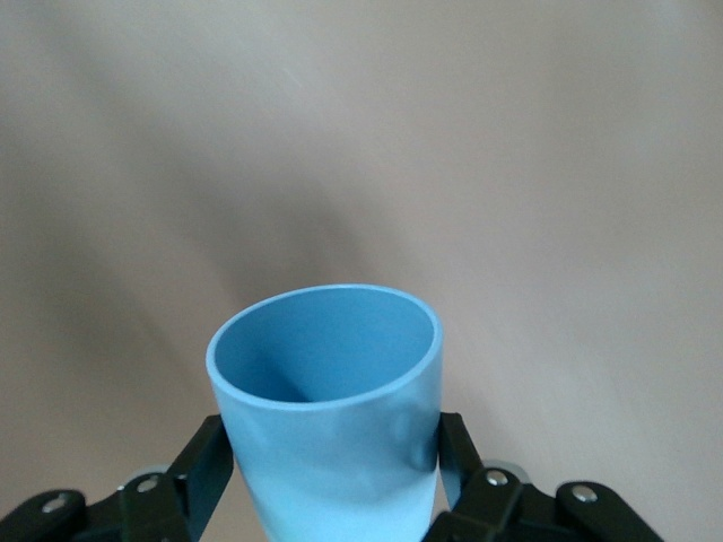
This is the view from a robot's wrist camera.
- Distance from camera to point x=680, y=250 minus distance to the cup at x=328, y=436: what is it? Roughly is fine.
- 7 inches
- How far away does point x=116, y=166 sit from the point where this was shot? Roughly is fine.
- 14 inches
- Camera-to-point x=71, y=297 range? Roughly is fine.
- 14 inches
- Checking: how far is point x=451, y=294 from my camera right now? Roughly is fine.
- 12 inches
